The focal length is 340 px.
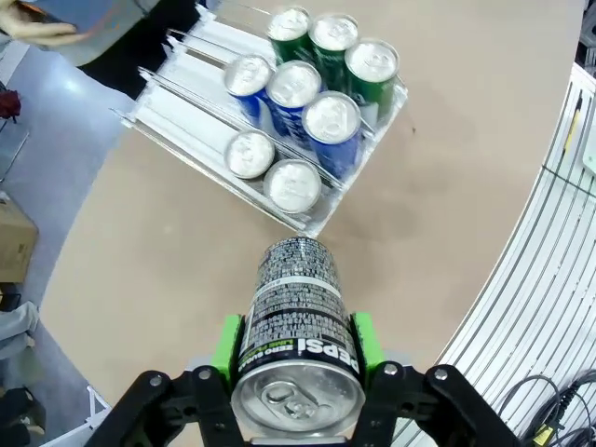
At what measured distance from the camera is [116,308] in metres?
0.47

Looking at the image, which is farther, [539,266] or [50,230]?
[50,230]

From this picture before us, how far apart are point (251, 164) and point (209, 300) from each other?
218mm

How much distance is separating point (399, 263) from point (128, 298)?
0.40 m

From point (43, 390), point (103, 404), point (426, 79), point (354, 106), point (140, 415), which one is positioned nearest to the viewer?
point (140, 415)

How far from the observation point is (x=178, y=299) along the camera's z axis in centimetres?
45.2

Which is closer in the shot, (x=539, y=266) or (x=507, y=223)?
(x=507, y=223)

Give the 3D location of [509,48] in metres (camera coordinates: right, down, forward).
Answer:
(0.336, -0.283, 0.408)

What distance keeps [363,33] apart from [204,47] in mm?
258

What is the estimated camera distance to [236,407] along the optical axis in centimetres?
10.7

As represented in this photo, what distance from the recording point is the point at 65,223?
154.9cm

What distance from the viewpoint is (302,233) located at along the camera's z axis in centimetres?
43.0

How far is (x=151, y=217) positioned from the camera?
0.47 m

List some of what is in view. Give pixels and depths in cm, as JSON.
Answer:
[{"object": "black beverage can", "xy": [296, 312], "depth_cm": 12.6}]

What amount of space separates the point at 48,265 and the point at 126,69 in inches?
60.30

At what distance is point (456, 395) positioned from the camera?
3.41 inches

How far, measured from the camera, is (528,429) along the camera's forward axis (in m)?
0.45

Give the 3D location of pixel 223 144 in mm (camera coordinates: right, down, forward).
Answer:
(-107, -115, 458)
